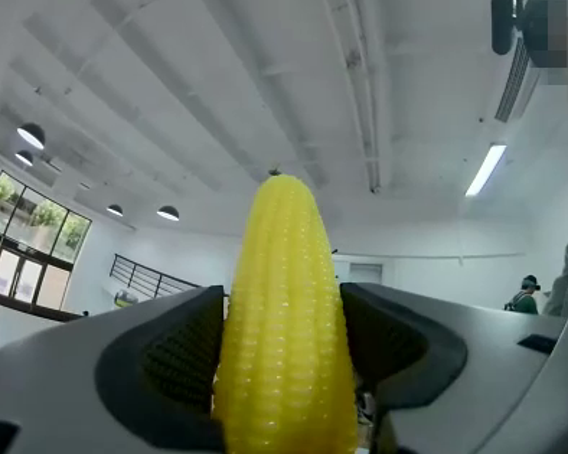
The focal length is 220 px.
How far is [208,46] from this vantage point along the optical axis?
2001mm

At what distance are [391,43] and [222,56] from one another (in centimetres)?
199.7

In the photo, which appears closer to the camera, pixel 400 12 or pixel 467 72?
pixel 400 12

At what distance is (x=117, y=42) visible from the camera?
1868 mm

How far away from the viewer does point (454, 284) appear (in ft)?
10.983

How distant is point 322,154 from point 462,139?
2288mm

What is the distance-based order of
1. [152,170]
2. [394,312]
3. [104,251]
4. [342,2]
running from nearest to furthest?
[394,312]
[342,2]
[152,170]
[104,251]

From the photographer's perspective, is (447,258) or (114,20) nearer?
(114,20)

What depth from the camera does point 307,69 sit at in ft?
7.017

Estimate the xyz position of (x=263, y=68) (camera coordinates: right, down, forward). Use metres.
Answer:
(-0.253, -1.927, 2.203)

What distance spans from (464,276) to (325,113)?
12.035 feet

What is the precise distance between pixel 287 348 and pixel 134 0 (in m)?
3.393

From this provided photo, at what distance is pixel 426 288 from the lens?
3636 mm

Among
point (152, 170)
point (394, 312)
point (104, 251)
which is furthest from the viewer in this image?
point (104, 251)

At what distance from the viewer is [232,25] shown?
1.642 meters

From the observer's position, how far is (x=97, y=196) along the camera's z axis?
537.9 cm

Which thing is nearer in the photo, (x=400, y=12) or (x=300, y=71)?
(x=400, y=12)

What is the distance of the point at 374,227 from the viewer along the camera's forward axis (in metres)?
4.095

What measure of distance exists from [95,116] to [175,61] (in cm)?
260.9

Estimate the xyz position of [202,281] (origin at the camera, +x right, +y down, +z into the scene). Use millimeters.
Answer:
(-1949, 1374, 5156)

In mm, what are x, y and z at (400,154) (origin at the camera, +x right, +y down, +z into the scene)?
(1891, -1101, 3145)

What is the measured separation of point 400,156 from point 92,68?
5410 mm

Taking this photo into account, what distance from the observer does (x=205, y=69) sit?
236.2cm
